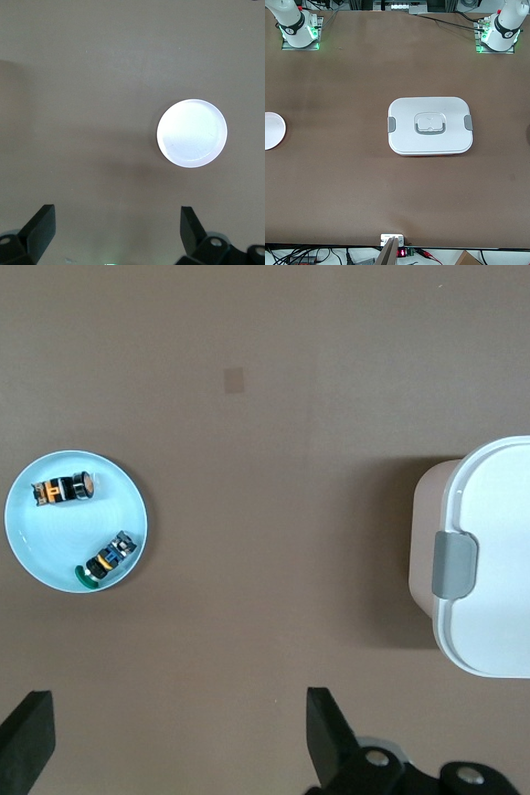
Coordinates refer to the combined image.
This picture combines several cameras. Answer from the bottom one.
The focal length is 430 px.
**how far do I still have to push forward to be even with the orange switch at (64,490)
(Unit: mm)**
Around 369 mm forward.

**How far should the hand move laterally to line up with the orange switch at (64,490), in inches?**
Looks like 6.7 in to the left.

